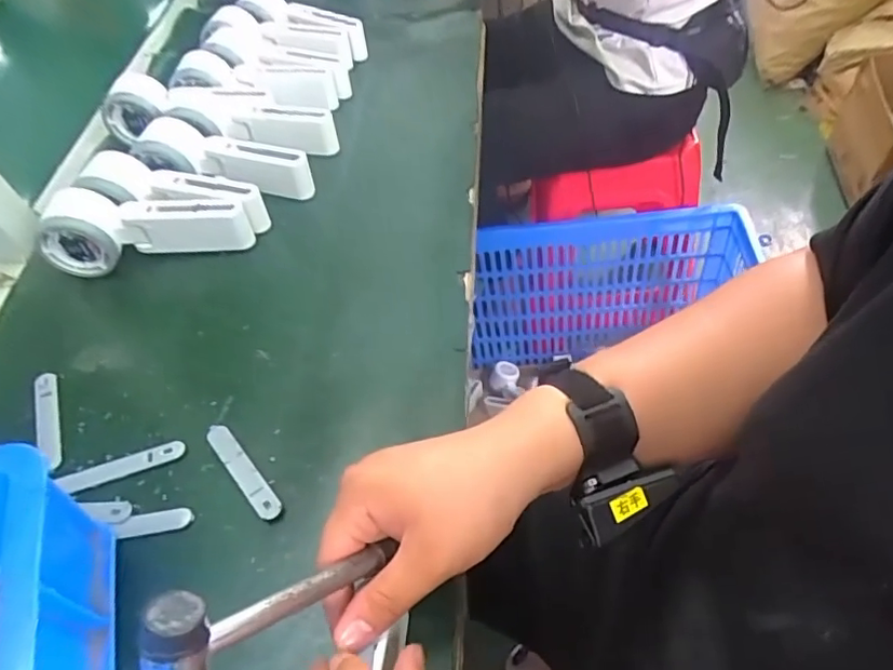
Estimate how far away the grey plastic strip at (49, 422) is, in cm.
45.0
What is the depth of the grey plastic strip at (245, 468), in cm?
41.3
